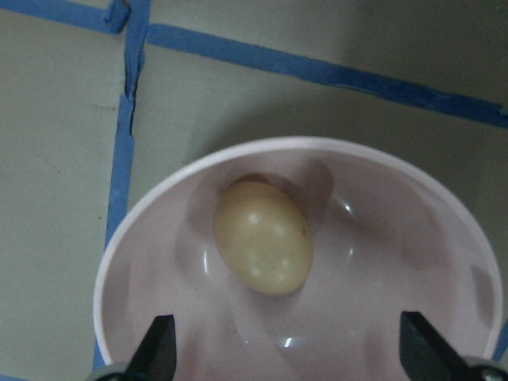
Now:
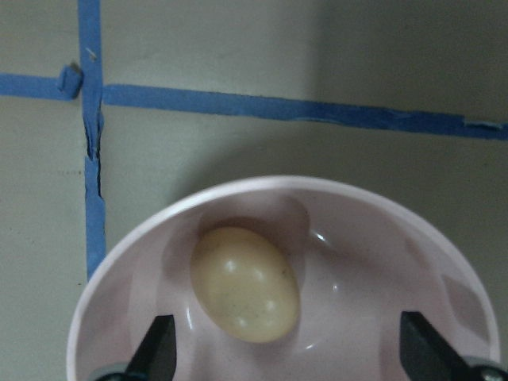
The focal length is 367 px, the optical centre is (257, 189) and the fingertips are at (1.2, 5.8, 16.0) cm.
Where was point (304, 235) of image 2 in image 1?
[326, 200]
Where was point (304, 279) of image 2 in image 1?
[319, 240]
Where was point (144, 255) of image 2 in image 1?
[170, 203]
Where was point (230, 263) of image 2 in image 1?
[253, 217]
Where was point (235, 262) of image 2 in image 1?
[257, 216]
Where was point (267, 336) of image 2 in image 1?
[278, 289]
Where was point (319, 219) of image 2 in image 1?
[343, 186]
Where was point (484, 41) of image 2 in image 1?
out of view
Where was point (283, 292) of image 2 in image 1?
[299, 250]
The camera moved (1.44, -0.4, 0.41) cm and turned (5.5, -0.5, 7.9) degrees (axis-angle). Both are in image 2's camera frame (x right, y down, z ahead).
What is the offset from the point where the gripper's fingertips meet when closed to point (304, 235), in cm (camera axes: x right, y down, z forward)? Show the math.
Same point in image 1: (326, 200)
Lens distortion: small
Without the rotation = (326, 200) rotated by (-5.5, 0.5, -7.9) degrees = (333, 225)
Disparity in x = 333 - 304 = 29 px
Pixels from centre = 333 - 257 = 76 px
Depth = (focal length * move right - pixels from centre * move ahead) / disparity = (367 * 1.44 - 76 * 0.41) / 29 = (528.48 - 31.16) / 29 = 497.32 / 29 = 17.1 cm
Right of the camera = (x - centre x) * depth / focal length = (304 - 257) * 17.1 / 367 = 2.2 cm
Down from the camera = (y - centre y) * depth / focal length = (235 - 189) * 17.1 / 367 = 2.1 cm
Offset = (right, down, depth) - fingertips = (2.2, 2.1, 17.1) - (1.2, 5.8, 16.0) = (1.0, -3.7, 1.1) cm
Between the fingers? no
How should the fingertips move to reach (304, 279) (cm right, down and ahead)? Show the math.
Same point in image 1: (319, 240)
Lens distortion: small
Without the rotation = (319, 240) rotated by (-5.5, 0.5, -7.9) degrees = (332, 267)
Disparity in x = 332 - 304 = 28 px
Pixels from centre = 332 - 257 = 75 px
Depth = (focal length * move right - pixels from centre * move ahead) / disparity = (367 * 1.44 - 75 * 0.41) / 28 = (528.48 - 30.75) / 28 = 497.73 / 28 = 17.8 cm
Right of the camera = (x - centre x) * depth / focal length = (304 - 257) * 17.8 / 367 = 2.3 cm
Down from the camera = (y - centre y) * depth / focal length = (279 - 189) * 17.8 / 367 = 4.4 cm
Offset = (right, down, depth) - fingertips = (2.3, 4.4, 17.8) - (1.2, 5.8, 16.0) = (1.1, -1.4, 1.8) cm
Between the fingers? no
